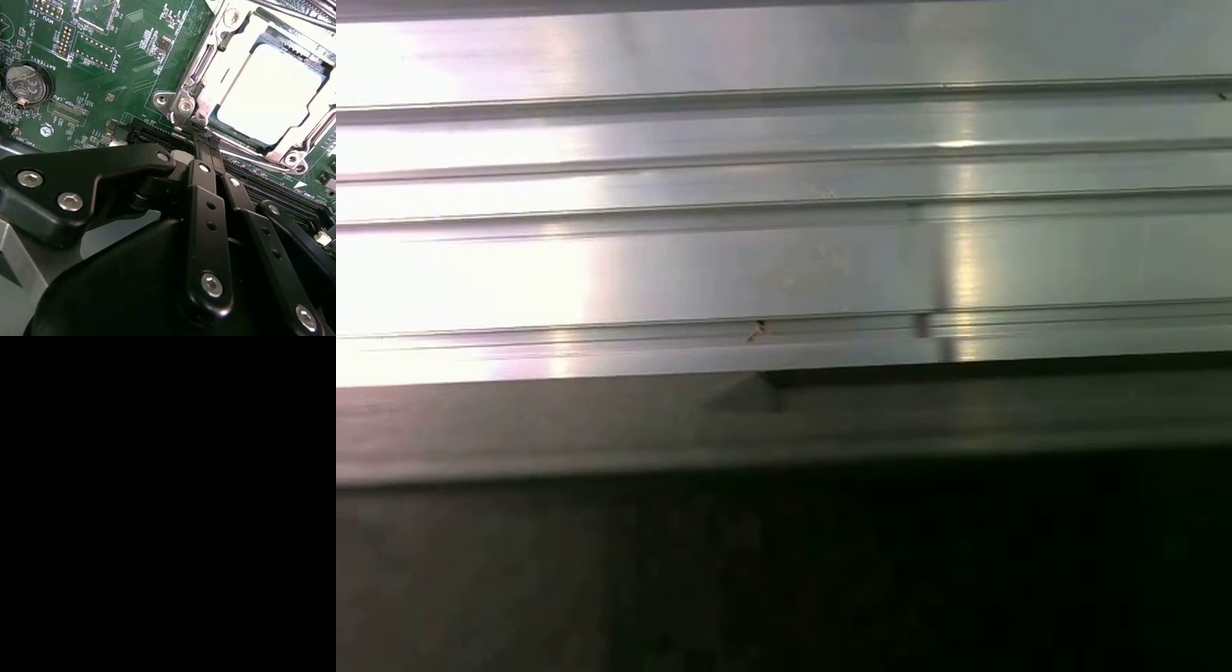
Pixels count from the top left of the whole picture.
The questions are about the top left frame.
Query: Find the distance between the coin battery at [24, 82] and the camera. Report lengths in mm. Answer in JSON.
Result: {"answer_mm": 144}
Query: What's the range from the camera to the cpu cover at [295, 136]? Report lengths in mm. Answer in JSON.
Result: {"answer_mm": 149}
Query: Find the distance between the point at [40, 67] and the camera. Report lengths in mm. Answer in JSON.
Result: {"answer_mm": 144}
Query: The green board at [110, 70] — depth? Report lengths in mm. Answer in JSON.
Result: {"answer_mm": 144}
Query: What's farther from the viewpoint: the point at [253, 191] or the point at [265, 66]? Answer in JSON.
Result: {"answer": "point at [253, 191]"}
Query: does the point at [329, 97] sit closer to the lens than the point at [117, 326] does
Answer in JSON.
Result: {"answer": false}
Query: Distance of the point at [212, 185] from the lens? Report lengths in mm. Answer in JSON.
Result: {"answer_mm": 107}
